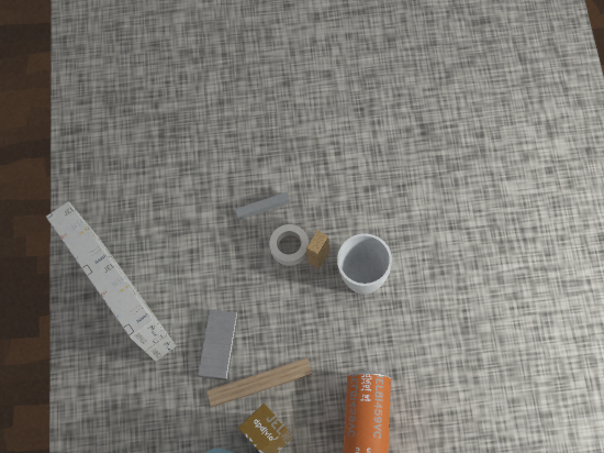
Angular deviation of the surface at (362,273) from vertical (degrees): 90°
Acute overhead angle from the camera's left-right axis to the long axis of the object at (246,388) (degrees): 17°
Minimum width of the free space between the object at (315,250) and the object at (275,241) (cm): 0.7 centimeters
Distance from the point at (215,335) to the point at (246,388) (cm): 7.6 centimeters
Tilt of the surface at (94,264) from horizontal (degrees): 0°
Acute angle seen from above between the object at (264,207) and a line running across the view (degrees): 19°
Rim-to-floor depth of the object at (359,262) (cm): 6.8 centimeters
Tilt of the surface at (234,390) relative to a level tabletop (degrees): 1°
